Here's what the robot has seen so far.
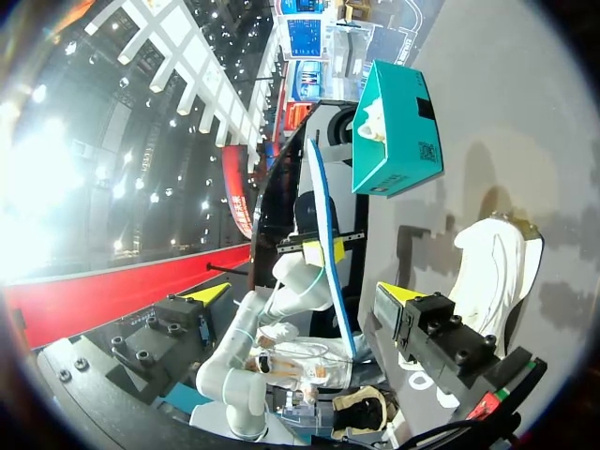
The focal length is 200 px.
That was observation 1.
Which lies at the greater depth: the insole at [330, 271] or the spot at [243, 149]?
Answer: The spot at [243, 149].
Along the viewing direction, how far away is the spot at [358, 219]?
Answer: 2.64 m.
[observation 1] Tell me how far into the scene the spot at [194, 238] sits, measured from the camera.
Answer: 5.99 m.
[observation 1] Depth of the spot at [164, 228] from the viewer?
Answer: 4.82 m.
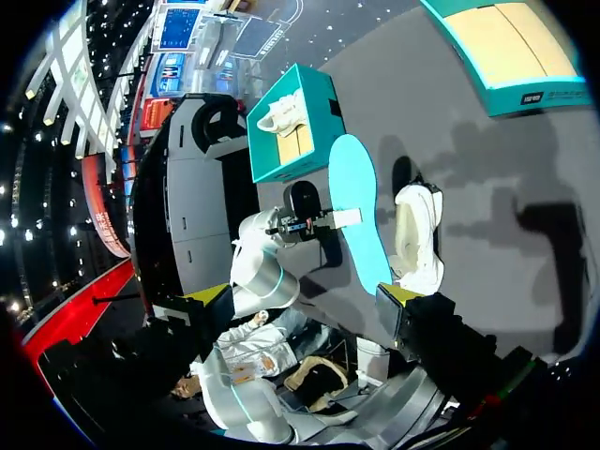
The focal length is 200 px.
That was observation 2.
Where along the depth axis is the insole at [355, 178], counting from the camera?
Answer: 0.29 m.
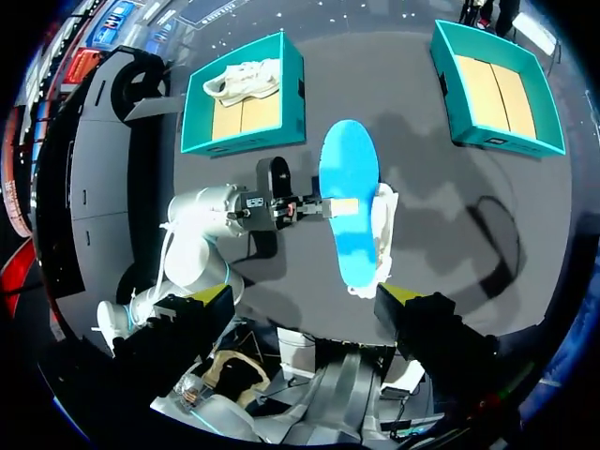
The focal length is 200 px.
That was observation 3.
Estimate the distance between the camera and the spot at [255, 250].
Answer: 0.62 m.
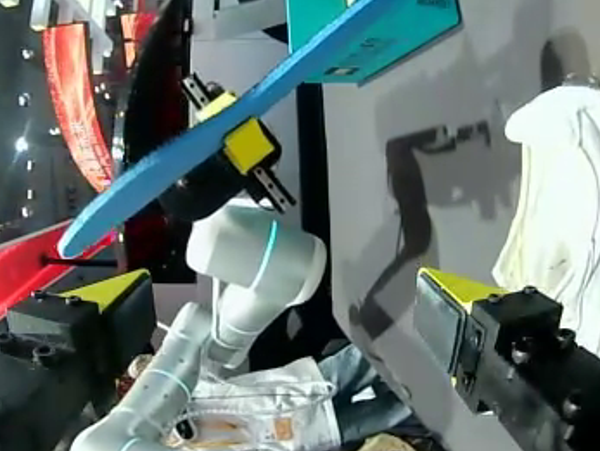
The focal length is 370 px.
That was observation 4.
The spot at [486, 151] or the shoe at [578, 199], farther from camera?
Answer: The spot at [486, 151].
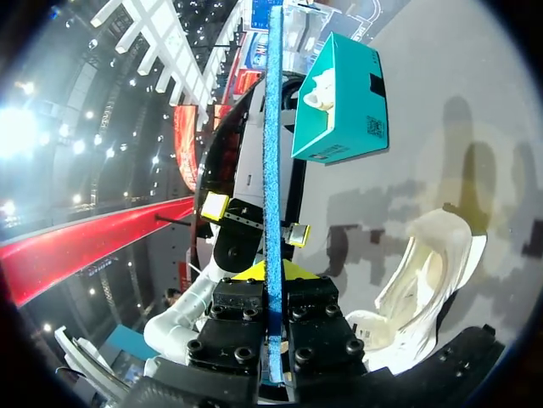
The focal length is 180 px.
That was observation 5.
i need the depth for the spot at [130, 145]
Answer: 4.18 m.
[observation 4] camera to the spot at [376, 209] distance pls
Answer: 0.71 m.
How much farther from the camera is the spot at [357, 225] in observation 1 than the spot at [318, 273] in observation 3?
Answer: 2.08 m.
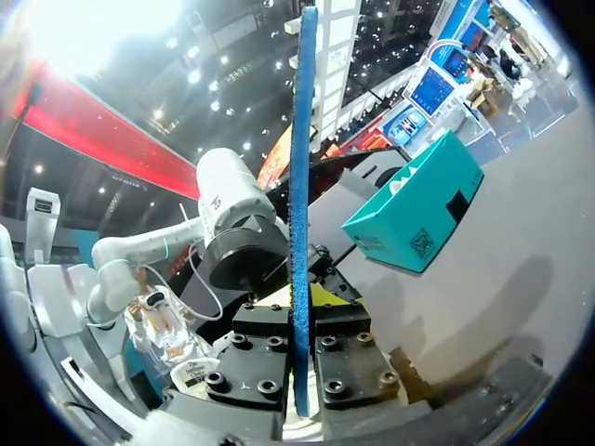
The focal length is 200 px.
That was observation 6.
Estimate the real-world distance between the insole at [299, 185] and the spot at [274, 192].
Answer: 2.70 m.
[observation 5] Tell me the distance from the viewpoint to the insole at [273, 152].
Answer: 0.08 m.
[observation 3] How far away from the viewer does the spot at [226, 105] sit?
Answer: 0.58 m.
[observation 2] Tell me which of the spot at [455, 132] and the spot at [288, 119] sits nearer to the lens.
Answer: The spot at [455, 132].
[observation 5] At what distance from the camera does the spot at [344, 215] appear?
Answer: 0.49 m.
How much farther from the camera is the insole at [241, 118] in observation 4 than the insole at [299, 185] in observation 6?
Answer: 0.11 m.
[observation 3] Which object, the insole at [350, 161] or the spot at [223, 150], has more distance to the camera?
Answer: The spot at [223, 150].
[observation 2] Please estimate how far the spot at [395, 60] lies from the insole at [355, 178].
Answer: 0.39 m.
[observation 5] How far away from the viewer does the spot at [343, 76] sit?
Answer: 0.30 m.
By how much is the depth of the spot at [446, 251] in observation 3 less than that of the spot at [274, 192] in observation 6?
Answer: 2.32 m.
